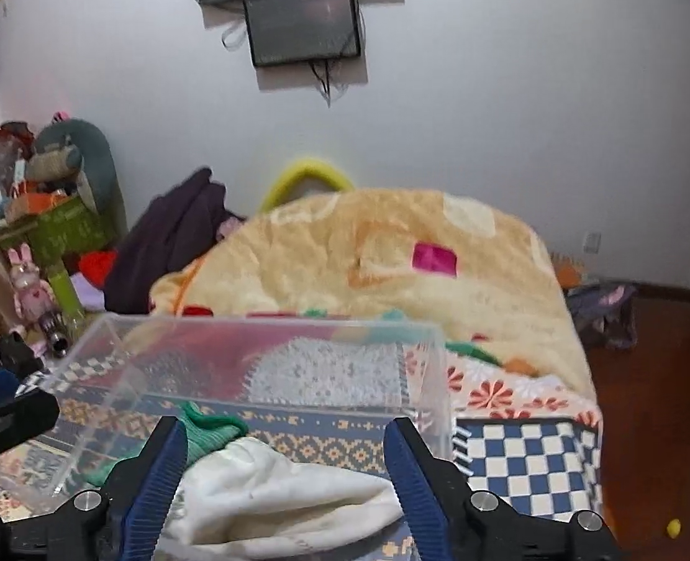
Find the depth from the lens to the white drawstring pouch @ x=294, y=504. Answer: approximately 163 mm
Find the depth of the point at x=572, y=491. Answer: approximately 192 mm
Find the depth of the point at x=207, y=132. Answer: approximately 1449 mm
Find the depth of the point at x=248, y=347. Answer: approximately 259 mm
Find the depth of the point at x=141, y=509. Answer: approximately 63 mm
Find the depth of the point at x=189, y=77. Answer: approximately 1328 mm
